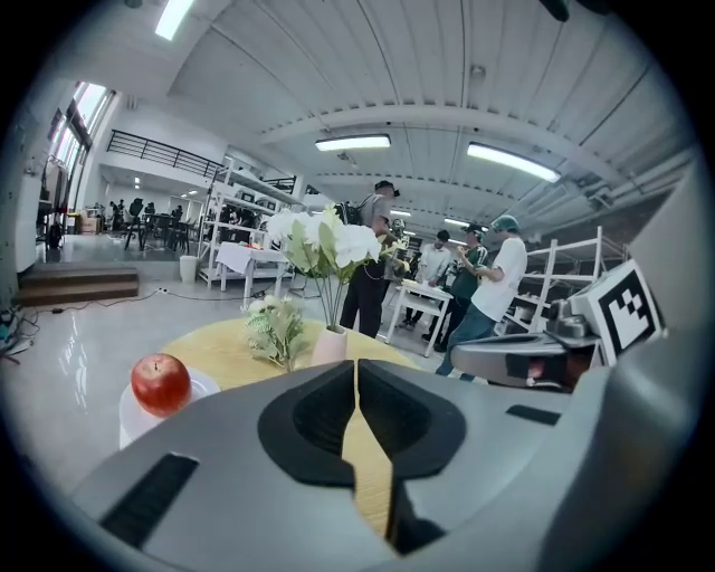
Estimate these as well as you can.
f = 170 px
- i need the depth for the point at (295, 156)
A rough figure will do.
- Depth: 323 cm.
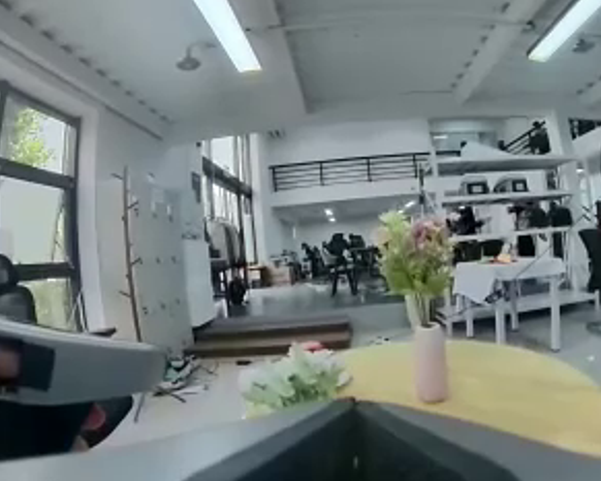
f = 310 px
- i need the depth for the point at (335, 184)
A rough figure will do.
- Depth: 481 cm.
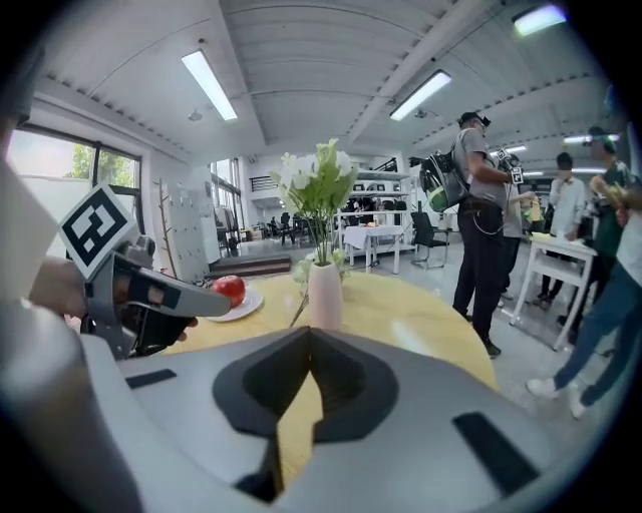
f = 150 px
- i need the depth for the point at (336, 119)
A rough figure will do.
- Depth: 234 cm.
